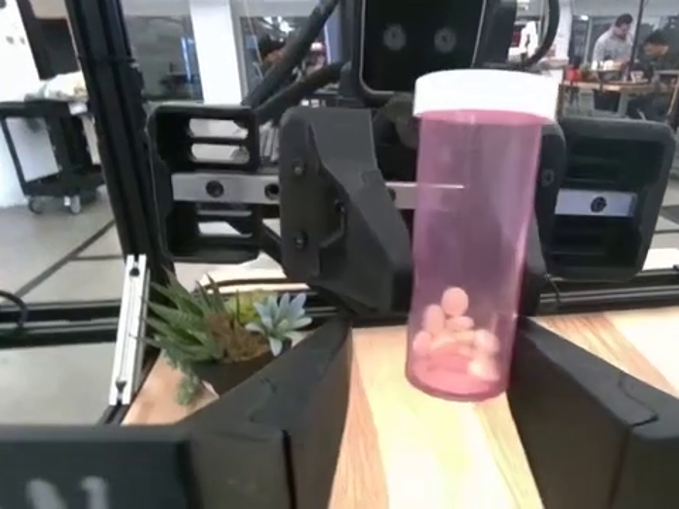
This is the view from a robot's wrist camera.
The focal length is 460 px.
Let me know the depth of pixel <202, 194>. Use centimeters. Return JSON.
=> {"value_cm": 16.7}
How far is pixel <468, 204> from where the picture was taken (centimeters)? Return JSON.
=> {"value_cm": 8.3}
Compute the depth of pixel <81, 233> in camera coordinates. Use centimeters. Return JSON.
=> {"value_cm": 353.8}
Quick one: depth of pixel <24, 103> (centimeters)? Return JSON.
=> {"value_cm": 375.4}
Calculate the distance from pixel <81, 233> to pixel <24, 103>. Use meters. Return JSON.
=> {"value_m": 1.156}
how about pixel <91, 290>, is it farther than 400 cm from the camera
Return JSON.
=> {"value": false}
